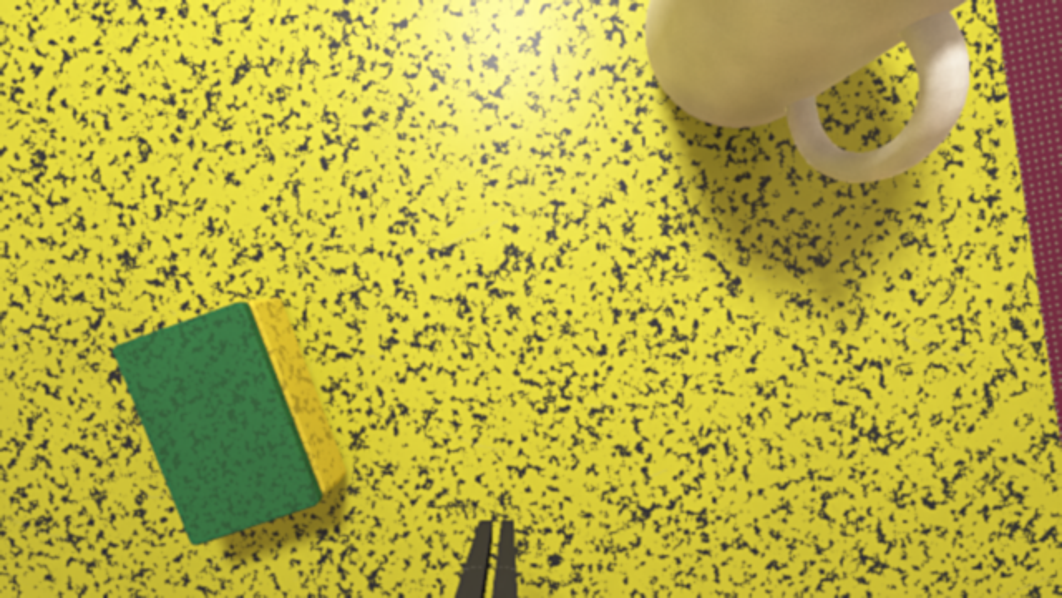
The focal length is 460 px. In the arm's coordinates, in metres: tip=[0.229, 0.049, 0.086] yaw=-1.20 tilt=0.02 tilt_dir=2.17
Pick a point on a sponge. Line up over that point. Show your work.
Sponge: pixel (231, 417)
Spot straight below the gripper: (513, 433)
Gap right in the picture ≈ -0.111 m
Gap up in the picture ≈ 0.017 m
Picture right, in the arm's axes = (cos(yaw), sin(yaw)) = (cos(-1.20), sin(-1.20)) = (0.362, -0.932)
Picture up, in the arm's axes = (-sin(yaw), cos(yaw)) = (0.932, 0.362)
Move = gap right × picture right + gap up × picture up = -0.111 × (0.362, -0.932) + 0.017 × (0.932, 0.362) = (-0.024, 0.110) m
Goal = tip + move = (0.229, 0.049) + (-0.024, 0.110) = (0.205, 0.159) m
Length of the move = √((-0.024)² + 0.110²) = 0.113 m
Lined up already (within 0.02 m)? 0.113 ≥ 0.02, so no
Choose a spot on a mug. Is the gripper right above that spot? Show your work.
Mug: pixel (803, 55)
Spot straight below the gripper: (513, 433)
Gap right in the picture ≈ 0.092 m
Gap up in the picture ≈ 0.139 m
Picture right, in the arm's axes = (cos(yaw), sin(yaw)) = (cos(-1.20), sin(-1.20)) = (0.362, -0.932)
Picture up, in the arm's axes = (-sin(yaw), cos(yaw)) = (0.932, 0.362)
Move = gap right × picture right + gap up × picture up = 0.092 × (0.362, -0.932) + 0.139 × (0.932, 0.362) = (0.163, -0.035) m
Goal = tip + move = (0.229, 0.049) + (0.163, -0.035) = (0.392, 0.014) m
Length of the move = √(0.163² + (-0.035)²) = 0.167 m
Lined up (within 0.02 m)? 0.167 ≥ 0.02, so no
